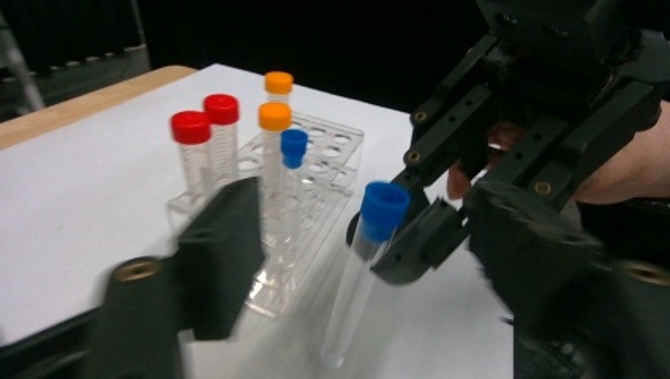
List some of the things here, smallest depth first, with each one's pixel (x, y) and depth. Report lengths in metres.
red-capped test tube: [191, 133], 0.180 m
red-capped test tube: [222, 109], 0.197 m
clear plastic tube rack: [331, 161], 0.269 m

